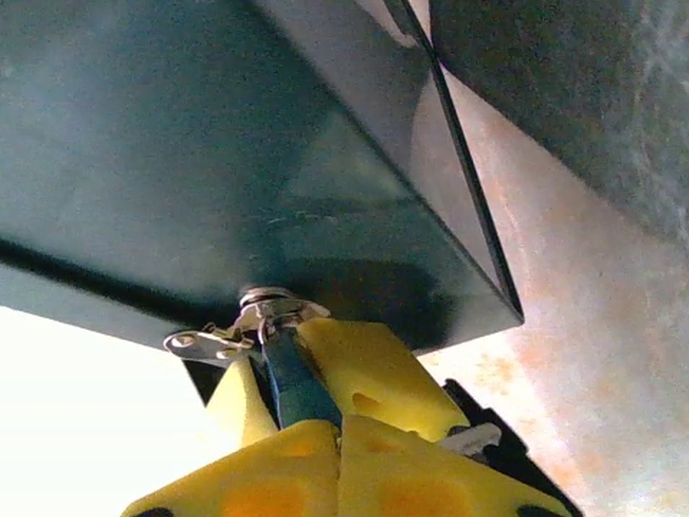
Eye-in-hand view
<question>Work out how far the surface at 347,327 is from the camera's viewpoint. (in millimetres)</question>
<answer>Estimated at 128mm.</answer>
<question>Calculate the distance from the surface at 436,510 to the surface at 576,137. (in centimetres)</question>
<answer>Around 9.6cm, point to point.</answer>
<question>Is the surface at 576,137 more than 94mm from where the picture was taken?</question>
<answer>Yes</answer>
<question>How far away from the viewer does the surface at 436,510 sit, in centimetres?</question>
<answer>Roughly 7.5cm.</answer>
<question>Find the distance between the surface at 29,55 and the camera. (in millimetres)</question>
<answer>It's roughly 60mm from the lens.</answer>
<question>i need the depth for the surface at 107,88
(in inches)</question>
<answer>About 2.6in.</answer>
